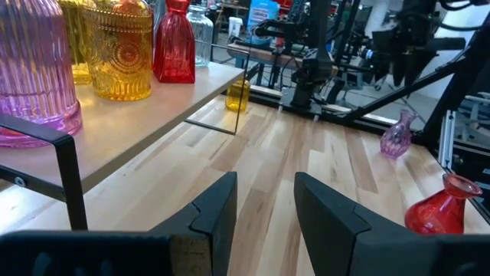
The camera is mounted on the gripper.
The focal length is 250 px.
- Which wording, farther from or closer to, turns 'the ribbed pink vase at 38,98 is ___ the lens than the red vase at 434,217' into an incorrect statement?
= farther from
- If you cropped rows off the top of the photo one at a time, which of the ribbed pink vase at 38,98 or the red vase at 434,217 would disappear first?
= the ribbed pink vase
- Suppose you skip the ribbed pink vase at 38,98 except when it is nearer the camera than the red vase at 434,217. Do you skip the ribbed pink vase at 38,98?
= no
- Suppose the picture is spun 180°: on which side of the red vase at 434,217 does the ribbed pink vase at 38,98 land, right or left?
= right
